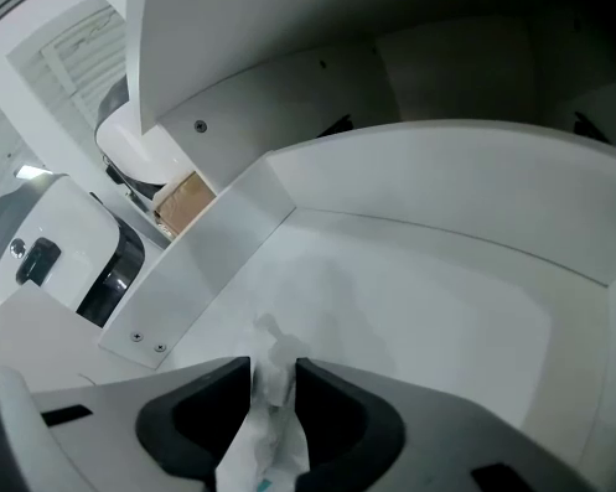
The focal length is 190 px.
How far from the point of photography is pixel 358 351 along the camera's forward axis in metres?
0.105

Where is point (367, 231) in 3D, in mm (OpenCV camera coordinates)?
(54, -14, 171)

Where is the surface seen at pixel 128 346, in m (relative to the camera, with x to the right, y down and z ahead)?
(-0.190, 0.106, 0.127)

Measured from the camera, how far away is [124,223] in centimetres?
46.4

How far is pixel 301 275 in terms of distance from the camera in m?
0.168

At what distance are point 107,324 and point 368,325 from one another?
245mm

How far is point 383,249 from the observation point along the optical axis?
5.90 inches

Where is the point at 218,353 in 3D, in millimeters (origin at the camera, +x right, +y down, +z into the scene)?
(-80, 99, 142)

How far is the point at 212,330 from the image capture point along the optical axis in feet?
0.538

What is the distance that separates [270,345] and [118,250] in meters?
0.600

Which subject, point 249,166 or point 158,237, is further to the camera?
point 158,237

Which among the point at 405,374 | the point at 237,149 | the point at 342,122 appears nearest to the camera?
the point at 405,374

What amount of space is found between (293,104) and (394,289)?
27.5 cm

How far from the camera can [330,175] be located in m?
0.171

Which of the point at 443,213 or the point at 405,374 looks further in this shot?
the point at 443,213

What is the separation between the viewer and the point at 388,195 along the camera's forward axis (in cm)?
14.8

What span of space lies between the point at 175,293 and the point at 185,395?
0.153m

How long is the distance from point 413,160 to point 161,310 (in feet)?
0.838

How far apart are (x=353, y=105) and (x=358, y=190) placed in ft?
0.955

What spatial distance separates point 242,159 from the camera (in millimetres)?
211

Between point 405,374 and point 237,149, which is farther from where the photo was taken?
point 237,149

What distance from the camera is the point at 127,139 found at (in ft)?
1.183

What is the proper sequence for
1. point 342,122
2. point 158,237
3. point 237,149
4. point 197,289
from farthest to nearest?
point 158,237
point 342,122
point 237,149
point 197,289
